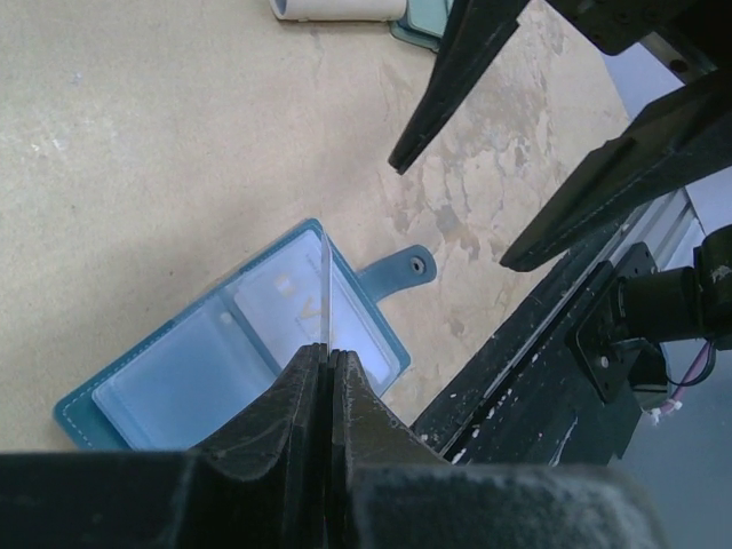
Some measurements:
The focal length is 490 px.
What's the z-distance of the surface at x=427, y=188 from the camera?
34.9 cm
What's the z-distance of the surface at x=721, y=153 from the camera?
12.6 cm
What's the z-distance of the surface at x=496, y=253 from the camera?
38.4 cm
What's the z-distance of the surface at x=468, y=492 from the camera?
3.1 cm
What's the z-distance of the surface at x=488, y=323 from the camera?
35.9 cm
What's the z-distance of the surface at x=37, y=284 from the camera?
19.1 cm
